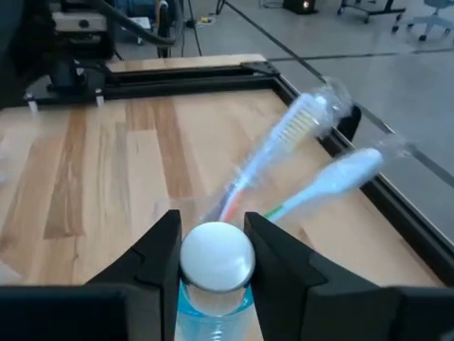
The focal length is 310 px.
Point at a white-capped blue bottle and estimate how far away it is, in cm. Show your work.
Location: (218, 252)
Endpoints: (182, 280), (248, 283)
Apparent span = sqrt((248 - 182)^2 + (283 - 280)^2) = 66 px
True span: about 1.8 cm
Distance = focal length * true span / apparent span = 310 * 1.8 / 66 = 8.5 cm
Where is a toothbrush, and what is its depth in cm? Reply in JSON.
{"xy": [344, 175], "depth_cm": 14.6}
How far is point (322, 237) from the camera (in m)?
0.309
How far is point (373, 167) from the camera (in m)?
0.139
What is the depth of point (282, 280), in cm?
7.0
